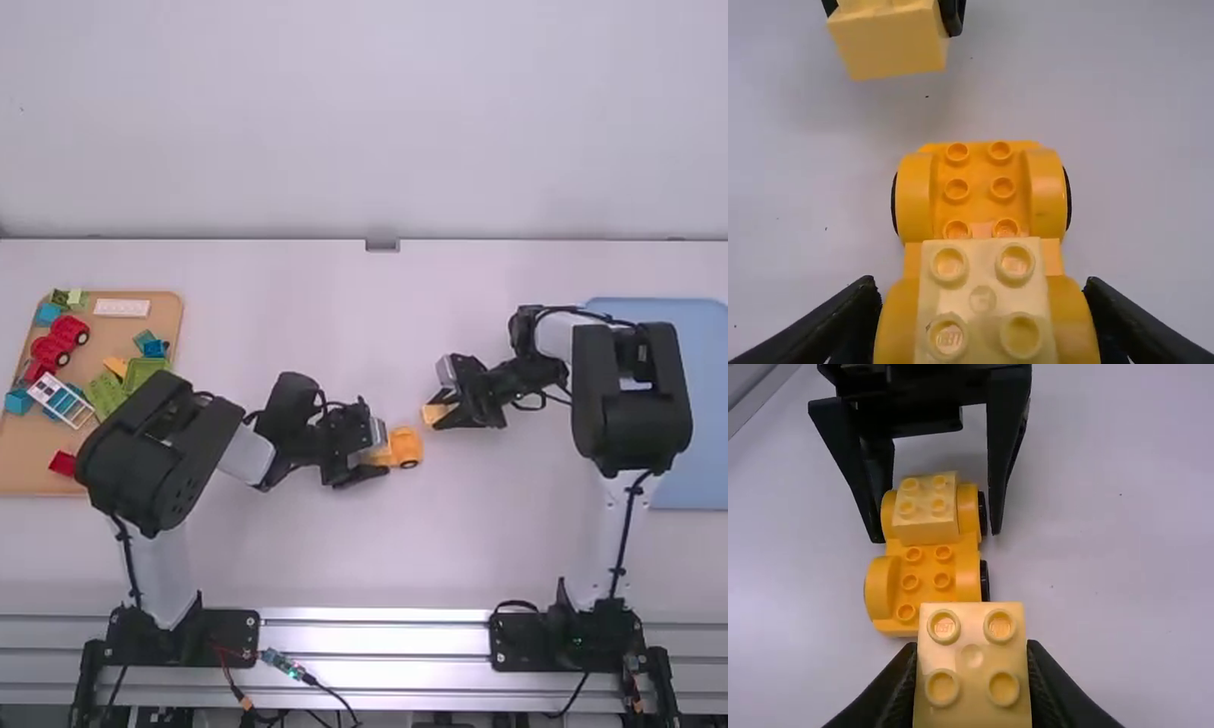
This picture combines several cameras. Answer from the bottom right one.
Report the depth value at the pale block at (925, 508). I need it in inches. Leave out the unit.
5.9

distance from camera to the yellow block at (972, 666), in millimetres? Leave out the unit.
84

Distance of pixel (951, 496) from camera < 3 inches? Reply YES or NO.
NO

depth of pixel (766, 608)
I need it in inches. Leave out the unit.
6.9

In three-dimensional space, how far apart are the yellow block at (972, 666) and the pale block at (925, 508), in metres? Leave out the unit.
0.089

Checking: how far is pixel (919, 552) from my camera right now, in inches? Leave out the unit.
6.1

